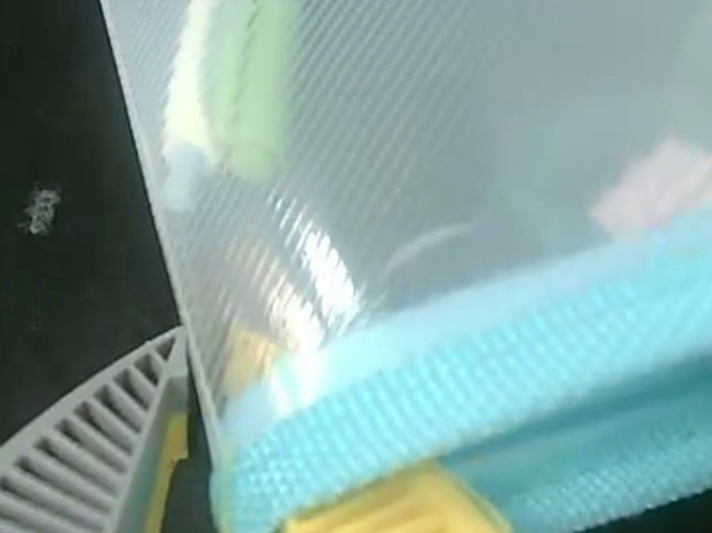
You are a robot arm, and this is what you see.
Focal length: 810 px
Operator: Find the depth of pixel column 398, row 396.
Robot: 9.9 cm
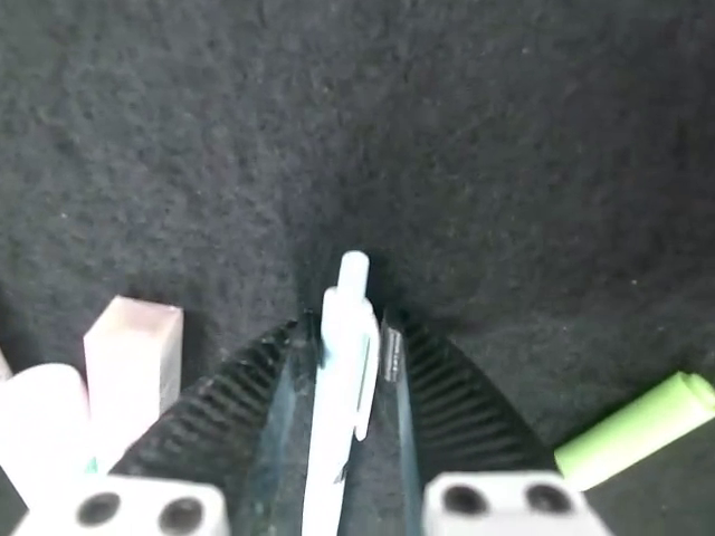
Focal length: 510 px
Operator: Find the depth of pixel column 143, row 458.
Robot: 8.6 cm
